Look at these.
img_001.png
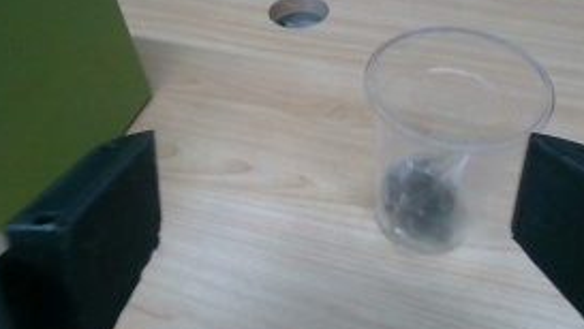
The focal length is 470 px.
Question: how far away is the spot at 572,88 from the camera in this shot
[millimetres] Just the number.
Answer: 302

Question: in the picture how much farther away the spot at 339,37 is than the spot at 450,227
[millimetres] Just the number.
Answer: 142

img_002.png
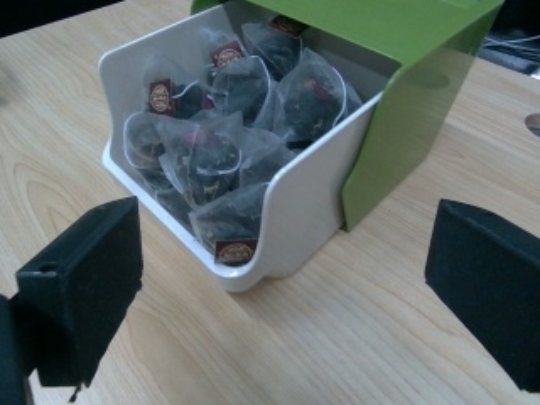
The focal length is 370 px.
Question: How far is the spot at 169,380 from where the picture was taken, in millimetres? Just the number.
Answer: 195

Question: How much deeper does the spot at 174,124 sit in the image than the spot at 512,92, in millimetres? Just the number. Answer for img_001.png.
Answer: 112

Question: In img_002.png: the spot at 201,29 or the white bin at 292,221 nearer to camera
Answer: white bin at 292,221

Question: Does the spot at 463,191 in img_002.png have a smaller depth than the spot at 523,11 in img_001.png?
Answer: Yes

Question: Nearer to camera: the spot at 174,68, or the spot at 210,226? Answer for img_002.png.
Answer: spot at 210,226

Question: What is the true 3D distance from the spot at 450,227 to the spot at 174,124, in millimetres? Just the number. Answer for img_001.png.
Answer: 184

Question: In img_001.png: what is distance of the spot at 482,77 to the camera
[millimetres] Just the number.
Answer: 201

